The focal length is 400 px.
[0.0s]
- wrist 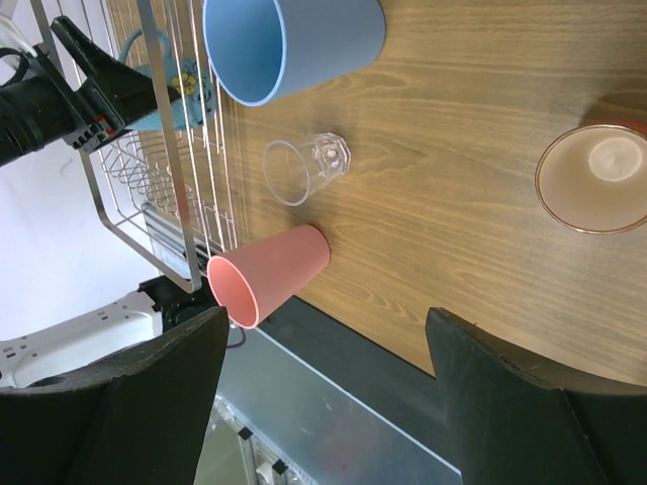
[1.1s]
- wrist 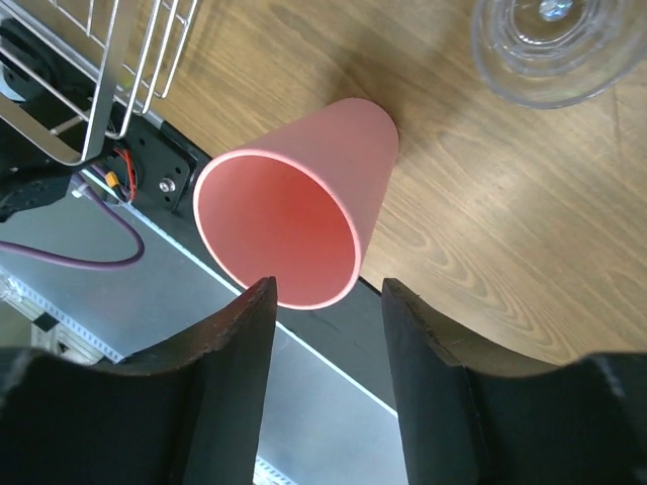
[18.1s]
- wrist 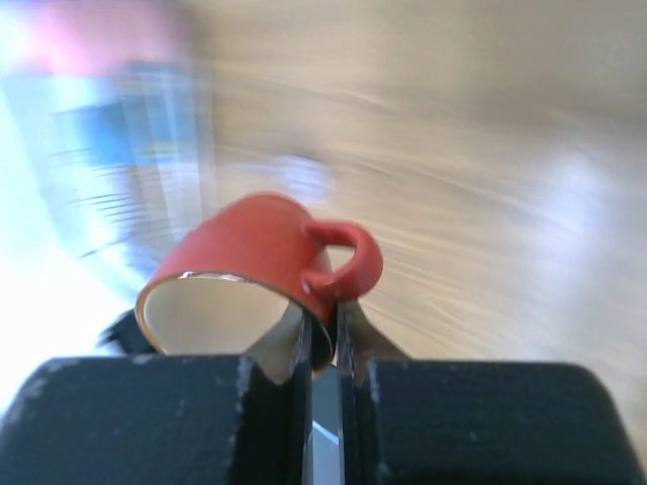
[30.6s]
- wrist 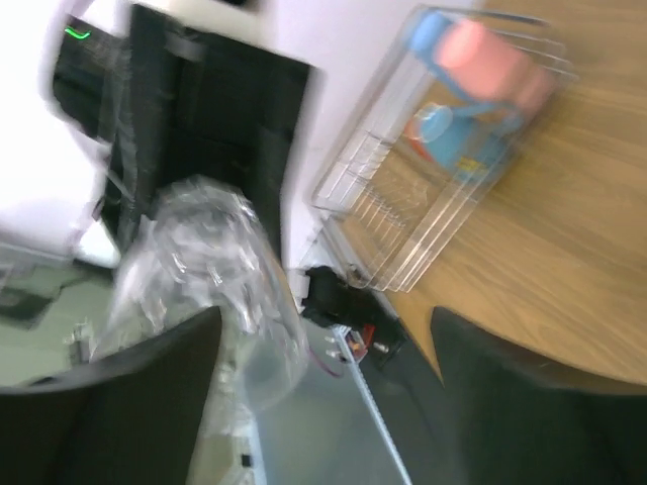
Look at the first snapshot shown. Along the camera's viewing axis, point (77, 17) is 62 cm out.
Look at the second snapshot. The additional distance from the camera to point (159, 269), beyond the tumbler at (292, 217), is 19 cm.
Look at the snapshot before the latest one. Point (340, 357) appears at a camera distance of 9 cm.
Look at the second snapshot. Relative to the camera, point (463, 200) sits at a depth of 27 cm.
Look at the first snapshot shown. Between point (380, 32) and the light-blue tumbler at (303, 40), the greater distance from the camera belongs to point (380, 32).
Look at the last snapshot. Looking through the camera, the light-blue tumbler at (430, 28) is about 55 cm away.
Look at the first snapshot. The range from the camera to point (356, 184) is 42 cm.
